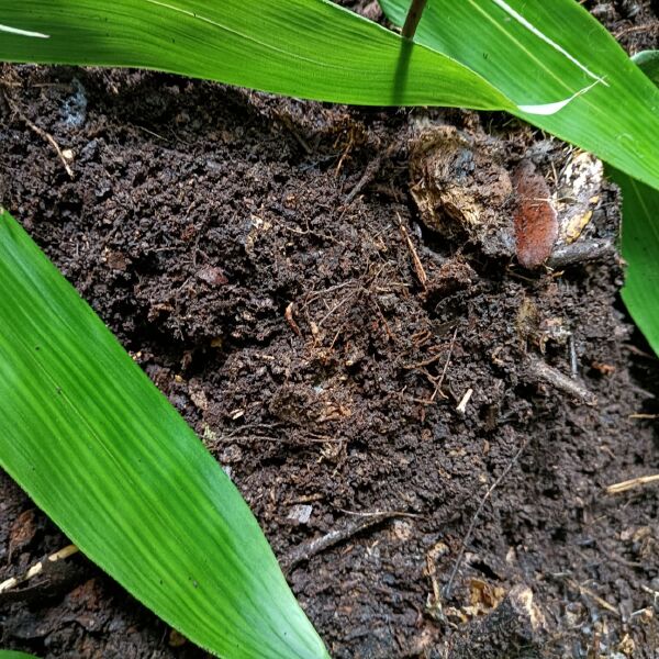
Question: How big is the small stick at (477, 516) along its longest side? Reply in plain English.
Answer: The longest measurement of the small stick at (477, 516) is around 2.6 inches.

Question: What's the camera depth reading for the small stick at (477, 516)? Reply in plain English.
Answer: The small stick at (477, 516) sits 11.0 inches from the camera.

